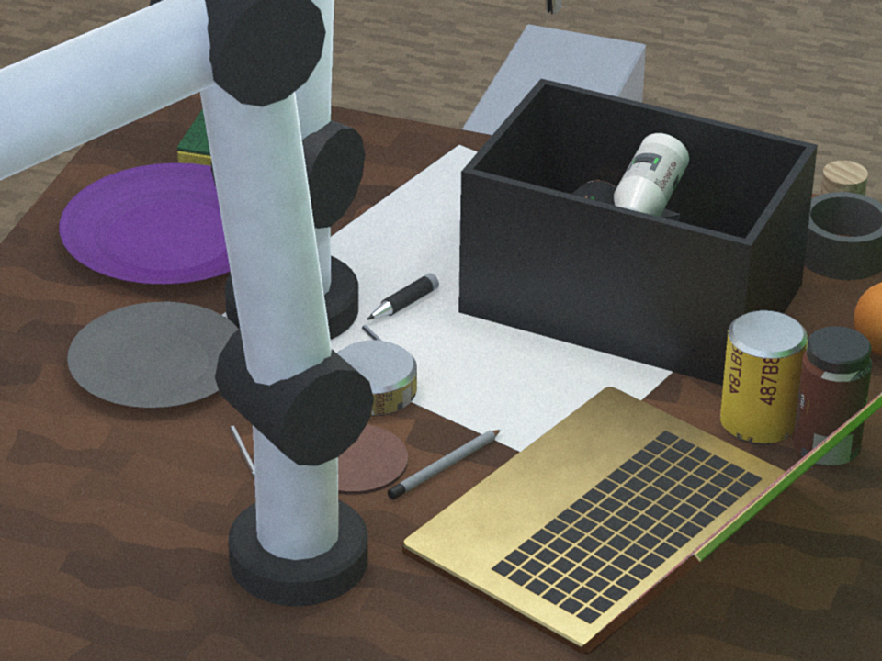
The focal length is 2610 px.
### the depth at the pen at (442, 464)?
A. 0.6 m B. 2.4 m C. 1.2 m
B

### Determine the distance from the pen at (442, 464) to the plate at (151, 353).
A. 0.3 m B. 0.5 m C. 0.7 m D. 0.2 m
A

### Estimate depth: the jar at (832, 392).
A. 2.4 m B. 17.3 m C. 4.6 m D. 8.9 m
A

### If you measured straight from the point at (475, 293) to the jar at (832, 392) with a ruler, what would you get?
A. 0.4 m B. 0.8 m C. 2.6 m D. 1.4 m
A

### I need the actual distance from the point at (458, 474) to the point at (20, 442), not the on-screen one.
A. 0.2 m B. 0.1 m C. 0.4 m
C

### Distance of the point at (201, 517) relative to the point at (341, 265)?
A. 0.4 m B. 0.8 m
A

### Camera-to-plate at (151, 353) range?
A. 2.6 m B. 5.1 m C. 1.3 m D. 0.7 m
A

### distance camera the point at (201, 517)
A. 2.4 m B. 1.3 m C. 0.7 m D. 0.4 m
A

